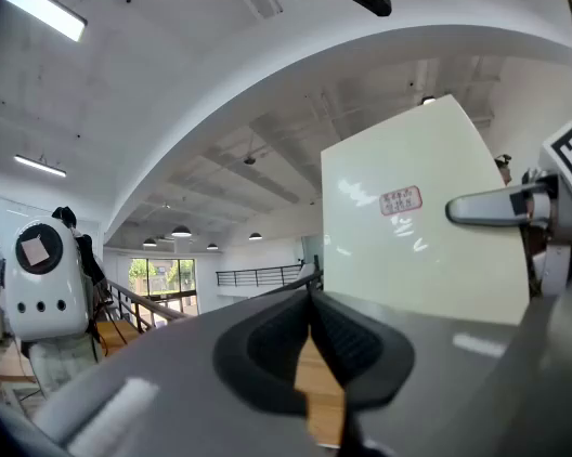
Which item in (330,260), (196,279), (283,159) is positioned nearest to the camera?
(330,260)

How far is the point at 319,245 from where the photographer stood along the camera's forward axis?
6.969 meters

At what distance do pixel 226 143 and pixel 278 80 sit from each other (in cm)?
277.6

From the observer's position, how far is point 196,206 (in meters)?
5.480

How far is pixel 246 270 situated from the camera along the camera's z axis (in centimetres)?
766.3

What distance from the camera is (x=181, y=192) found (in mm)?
4439

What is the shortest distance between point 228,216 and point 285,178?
3.333 meters

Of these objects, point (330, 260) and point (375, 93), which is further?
point (375, 93)

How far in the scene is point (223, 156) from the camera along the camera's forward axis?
3451 millimetres

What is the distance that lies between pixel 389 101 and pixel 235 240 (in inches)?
310.62

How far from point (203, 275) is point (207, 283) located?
0.456 metres

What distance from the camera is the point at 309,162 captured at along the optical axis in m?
3.925

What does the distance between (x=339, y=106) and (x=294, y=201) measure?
4558mm

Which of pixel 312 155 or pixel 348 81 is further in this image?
pixel 312 155

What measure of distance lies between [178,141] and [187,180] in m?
3.687

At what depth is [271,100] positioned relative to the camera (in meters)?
0.811

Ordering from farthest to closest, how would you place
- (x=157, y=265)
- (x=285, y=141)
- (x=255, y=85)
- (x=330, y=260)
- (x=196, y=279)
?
(x=196, y=279) → (x=157, y=265) → (x=285, y=141) → (x=255, y=85) → (x=330, y=260)

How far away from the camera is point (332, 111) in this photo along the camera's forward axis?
2082mm

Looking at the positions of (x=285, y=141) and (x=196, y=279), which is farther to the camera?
(x=196, y=279)

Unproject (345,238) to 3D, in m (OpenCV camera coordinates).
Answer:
(0.081, 0.015, 0.217)

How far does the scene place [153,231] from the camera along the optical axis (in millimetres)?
5583

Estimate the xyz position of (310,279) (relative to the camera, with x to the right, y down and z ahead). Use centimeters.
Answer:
(30.6, 67.1, 208.0)

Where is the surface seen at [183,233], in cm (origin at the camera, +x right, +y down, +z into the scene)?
(-253.2, 15.9, 380.3)
